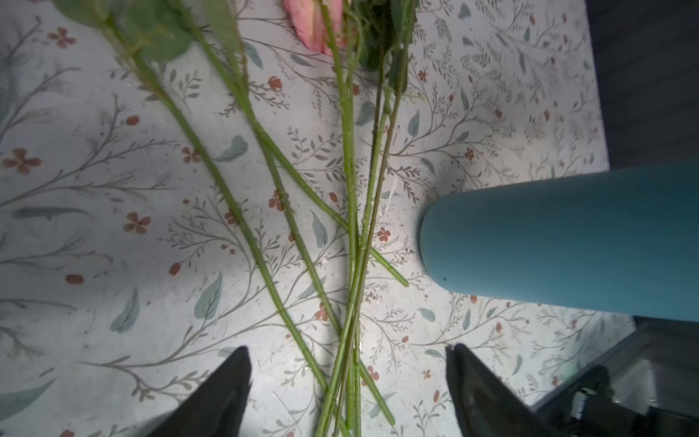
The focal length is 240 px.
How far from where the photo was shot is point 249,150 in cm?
19.5

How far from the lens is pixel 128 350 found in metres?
0.153

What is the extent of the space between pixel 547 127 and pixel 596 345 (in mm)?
351

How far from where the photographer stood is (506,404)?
0.064 m

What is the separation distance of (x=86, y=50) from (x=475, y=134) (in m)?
0.369

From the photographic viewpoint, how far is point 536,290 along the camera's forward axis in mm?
174

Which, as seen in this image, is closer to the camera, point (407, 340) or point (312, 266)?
point (312, 266)

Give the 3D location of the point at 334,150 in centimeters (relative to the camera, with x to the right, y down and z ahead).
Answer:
(-1.4, -6.0, 22.7)

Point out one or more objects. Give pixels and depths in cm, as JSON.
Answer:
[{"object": "flowers", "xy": [350, 189], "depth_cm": 21.1}]

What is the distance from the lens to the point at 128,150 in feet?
0.530

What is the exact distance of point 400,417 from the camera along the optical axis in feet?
0.772

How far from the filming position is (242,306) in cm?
18.4

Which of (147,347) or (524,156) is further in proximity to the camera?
(524,156)

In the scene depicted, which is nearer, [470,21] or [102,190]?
[102,190]

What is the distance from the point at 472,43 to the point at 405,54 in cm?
19.5

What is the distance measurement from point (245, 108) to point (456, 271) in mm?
216

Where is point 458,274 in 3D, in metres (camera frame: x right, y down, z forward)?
(0.098, 0.046, 0.220)

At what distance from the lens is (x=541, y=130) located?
0.388 m
